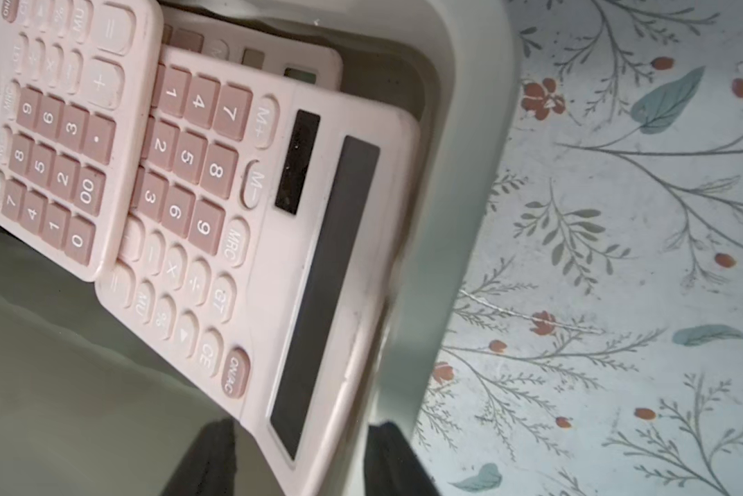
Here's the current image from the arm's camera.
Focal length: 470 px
(1) Point to the storage box.
Solution: <478, 10>
(2) Point to a pink calculator, then give the depth in mm.
Solution: <32, 120>, 215 millimetres
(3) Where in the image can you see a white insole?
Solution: This photo doesn't show any white insole.
